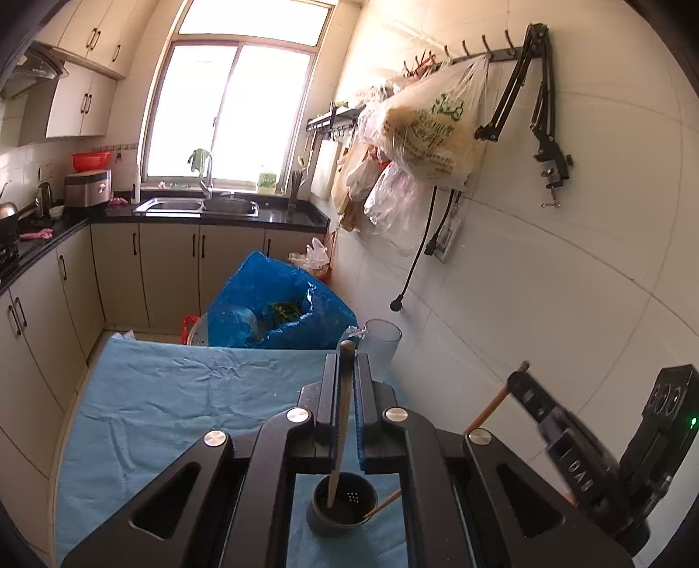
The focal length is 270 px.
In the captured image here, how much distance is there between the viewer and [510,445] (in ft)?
1.326

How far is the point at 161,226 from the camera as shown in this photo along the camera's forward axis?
1144mm

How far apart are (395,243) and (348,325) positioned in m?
0.305

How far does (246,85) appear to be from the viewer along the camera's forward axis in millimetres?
1392

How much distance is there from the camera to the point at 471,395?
529 mm

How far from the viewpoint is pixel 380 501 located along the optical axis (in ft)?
1.116

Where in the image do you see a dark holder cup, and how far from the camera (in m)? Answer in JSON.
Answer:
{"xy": [343, 511], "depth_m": 0.276}

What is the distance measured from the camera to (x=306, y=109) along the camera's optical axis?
1.562 metres

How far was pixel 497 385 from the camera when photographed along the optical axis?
0.468 meters

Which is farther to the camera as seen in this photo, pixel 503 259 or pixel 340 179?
pixel 340 179

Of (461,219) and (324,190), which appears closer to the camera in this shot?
(461,219)

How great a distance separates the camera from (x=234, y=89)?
4.518ft

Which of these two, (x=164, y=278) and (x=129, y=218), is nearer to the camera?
(x=129, y=218)

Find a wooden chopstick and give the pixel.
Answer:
(343, 420)

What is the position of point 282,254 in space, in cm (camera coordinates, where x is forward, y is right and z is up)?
(147.2, -36.2, 21.4)

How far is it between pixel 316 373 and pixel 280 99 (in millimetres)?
1876

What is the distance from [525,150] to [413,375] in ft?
2.107

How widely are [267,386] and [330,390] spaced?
47.2cm

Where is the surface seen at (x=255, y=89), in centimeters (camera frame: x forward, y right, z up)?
(143.1, -65.8, 144.9)
